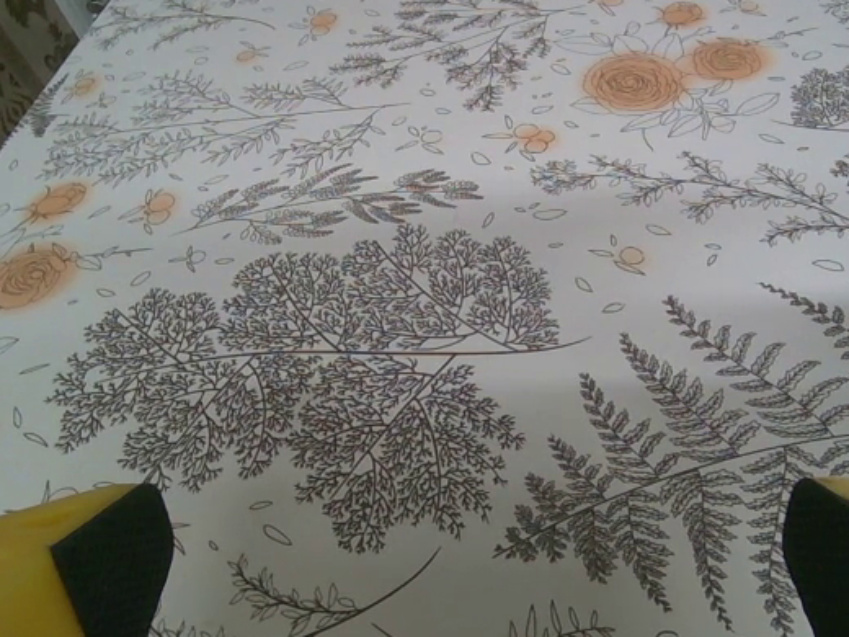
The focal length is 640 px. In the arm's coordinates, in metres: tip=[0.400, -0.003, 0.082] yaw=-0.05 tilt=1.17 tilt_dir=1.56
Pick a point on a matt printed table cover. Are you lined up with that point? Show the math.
Matt printed table cover: at (477, 265)
Spot straight below the gripper: (501, 620)
Gap right in the image ≈ -0.003 m
Gap up in the image ≈ 0.105 m
Image right, in the arm's axes = (cos(yaw), sin(yaw)) = (cos(-0.05), sin(-0.05)) = (0.999, -0.050)
Image up, in the arm's axes = (-sin(yaw), cos(yaw)) = (0.050, 0.999)
Move = gap right · image right + gap up · image up = -0.003 · (0.999, -0.050) + 0.105 · (0.050, 0.999) = (0.002, 0.105) m
Goal = tip + move = (0.400, -0.003) + (0.002, 0.105) = (0.402, 0.102) m
Distance to move = √(0.002² + 0.105²) = 0.105 m
Lined up (within 0.02 m)? 0.105 ≥ 0.02, so no
